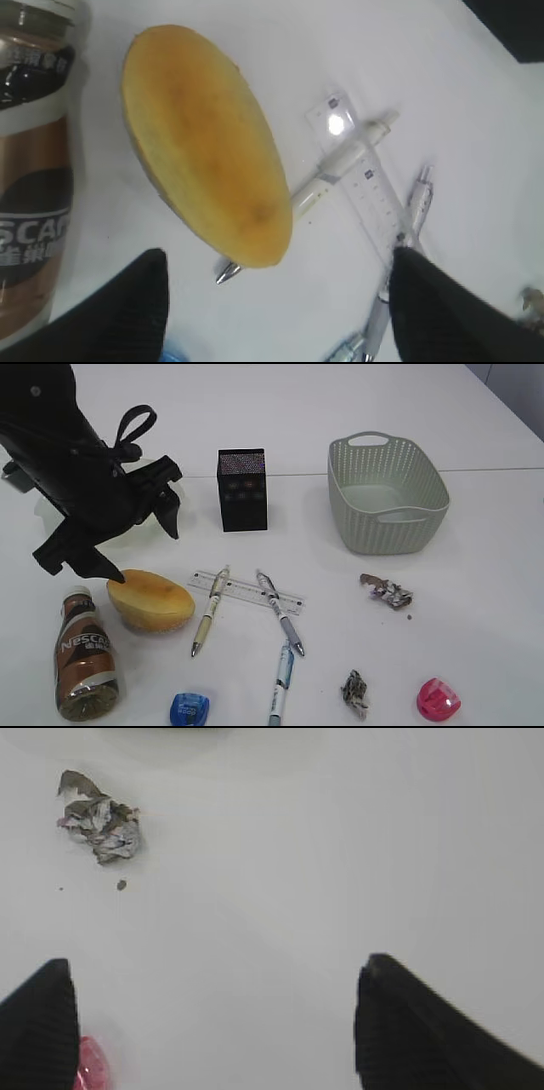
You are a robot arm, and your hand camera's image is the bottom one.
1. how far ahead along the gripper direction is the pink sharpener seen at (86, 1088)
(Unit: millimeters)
Approximately 138 mm.
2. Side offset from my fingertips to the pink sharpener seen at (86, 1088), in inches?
2.6 in left to line up with the pink sharpener seen at (86, 1088).
